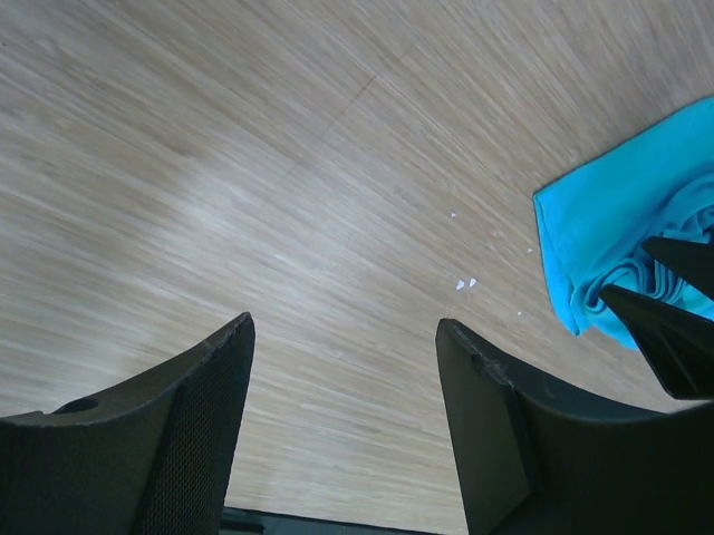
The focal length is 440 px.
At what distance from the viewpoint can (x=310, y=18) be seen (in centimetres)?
21.1

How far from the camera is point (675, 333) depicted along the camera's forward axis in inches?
9.99

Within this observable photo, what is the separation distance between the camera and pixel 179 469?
0.082 metres

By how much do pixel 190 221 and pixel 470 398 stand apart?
0.186m

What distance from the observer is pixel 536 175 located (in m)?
0.302

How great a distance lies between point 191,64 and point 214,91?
0.015 meters

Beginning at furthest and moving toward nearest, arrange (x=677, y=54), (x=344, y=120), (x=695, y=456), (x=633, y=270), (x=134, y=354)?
(x=633, y=270) → (x=677, y=54) → (x=134, y=354) → (x=344, y=120) → (x=695, y=456)

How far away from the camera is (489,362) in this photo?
0.099 m

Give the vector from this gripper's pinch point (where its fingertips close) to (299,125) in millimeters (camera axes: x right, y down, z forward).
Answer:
(-28, -95, 84)

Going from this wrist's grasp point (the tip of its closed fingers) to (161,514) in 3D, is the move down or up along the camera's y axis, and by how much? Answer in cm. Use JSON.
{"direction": "down", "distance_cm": 2.4}

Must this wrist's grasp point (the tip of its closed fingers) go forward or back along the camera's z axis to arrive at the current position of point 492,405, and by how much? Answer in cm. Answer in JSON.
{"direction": "back", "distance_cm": 5.8}

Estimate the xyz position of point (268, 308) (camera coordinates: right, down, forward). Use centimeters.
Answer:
(-5.8, 2.5, 28.1)

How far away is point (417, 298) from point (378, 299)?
31 millimetres

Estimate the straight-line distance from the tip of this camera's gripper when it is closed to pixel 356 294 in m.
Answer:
0.150

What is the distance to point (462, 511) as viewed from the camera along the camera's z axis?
1.625ft

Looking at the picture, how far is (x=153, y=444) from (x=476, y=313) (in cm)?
30.4

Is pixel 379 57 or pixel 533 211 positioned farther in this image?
pixel 533 211

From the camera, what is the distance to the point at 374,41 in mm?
226

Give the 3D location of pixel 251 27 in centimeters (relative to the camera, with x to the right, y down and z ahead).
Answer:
(-5.0, -11.4, 20.4)

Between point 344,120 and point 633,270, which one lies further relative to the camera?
point 633,270

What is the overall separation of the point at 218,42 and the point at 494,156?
0.580 ft

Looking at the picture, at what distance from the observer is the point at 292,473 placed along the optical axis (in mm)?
367

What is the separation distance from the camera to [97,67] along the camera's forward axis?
192mm

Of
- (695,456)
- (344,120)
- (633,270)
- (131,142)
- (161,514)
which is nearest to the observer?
(695,456)

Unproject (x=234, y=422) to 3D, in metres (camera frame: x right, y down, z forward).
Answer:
(-0.034, 0.043, 0.121)

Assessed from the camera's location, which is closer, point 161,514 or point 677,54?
point 161,514

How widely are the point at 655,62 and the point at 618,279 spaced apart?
16.1 cm
